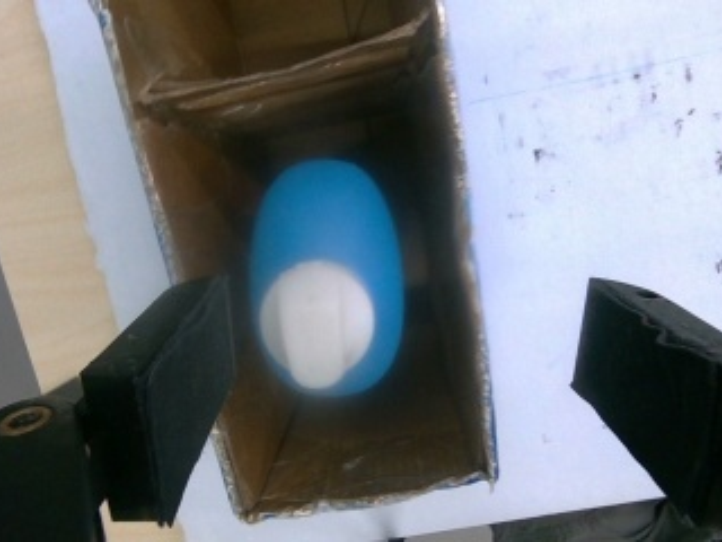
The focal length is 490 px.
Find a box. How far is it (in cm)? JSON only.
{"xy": [262, 107], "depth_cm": 21.3}
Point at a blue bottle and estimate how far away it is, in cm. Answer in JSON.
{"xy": [326, 276], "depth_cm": 13.7}
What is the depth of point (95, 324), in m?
0.363
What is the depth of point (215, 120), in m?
0.210
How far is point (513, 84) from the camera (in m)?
0.308
